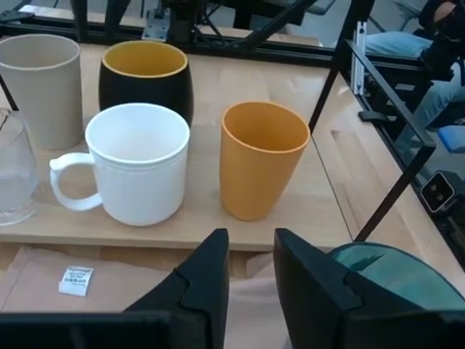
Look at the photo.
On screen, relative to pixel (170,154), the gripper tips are lower.
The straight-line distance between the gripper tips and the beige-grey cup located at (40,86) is 12.1 in.
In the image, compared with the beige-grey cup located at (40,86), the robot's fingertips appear lower.
